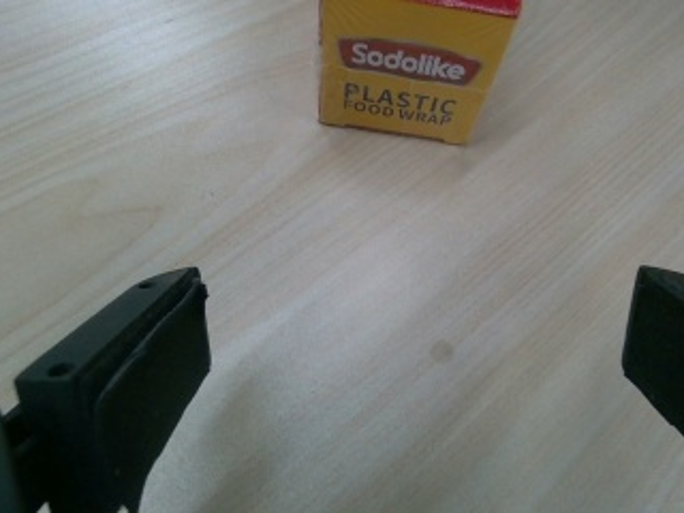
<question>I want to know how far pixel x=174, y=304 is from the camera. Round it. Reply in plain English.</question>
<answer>Approximately 8 centimeters.</answer>
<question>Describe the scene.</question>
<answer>A yellow and red box of Sodolike plastic food wrap sits at the top of the view on a light wood-grain surface. Two black gripper fingers reach in from the left and right edges. The surface between them is empty apart from a small faint spot.</answer>
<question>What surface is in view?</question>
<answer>It is a pale surface with a wood-grain pattern.</answer>
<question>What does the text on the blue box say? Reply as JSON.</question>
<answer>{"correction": "The box is yellow and red, not blue", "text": "Sodolike PLASTIC FOOD WRAP"}</answer>
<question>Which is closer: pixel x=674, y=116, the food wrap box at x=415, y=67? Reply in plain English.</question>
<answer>The closer one is the food wrap box at x=415, y=67.</answer>
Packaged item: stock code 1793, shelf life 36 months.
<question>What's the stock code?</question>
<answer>The stock code is 1793.</answer>
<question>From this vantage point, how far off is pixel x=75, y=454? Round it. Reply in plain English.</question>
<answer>It's about 6 centimeters away.</answer>
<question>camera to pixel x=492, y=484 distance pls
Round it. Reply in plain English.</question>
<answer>Looks like 12 centimeters.</answer>
